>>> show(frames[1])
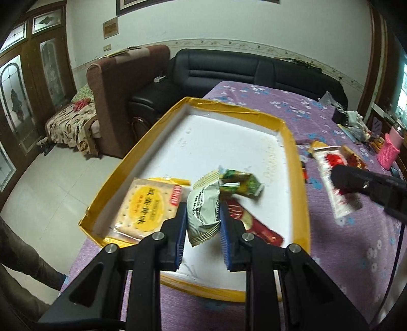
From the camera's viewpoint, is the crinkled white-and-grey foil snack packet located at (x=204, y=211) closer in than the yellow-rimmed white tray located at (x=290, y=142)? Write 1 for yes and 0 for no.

1

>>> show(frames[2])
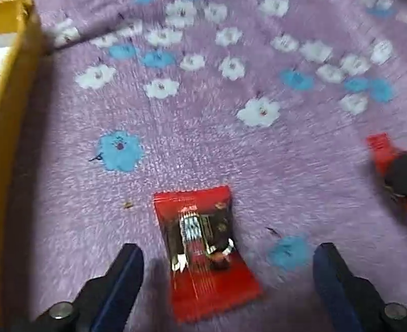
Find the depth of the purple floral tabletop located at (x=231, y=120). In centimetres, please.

17.9 centimetres

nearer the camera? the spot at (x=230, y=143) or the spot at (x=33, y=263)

the spot at (x=33, y=263)

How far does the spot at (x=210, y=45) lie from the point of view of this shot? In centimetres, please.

21.4 centimetres

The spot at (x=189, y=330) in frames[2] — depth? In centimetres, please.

11.9 centimetres

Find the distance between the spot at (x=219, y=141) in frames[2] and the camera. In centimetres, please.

17.1 centimetres

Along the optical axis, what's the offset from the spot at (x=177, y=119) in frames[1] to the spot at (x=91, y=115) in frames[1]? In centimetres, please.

87.3 centimetres

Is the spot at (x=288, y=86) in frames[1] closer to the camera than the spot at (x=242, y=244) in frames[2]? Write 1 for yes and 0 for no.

0

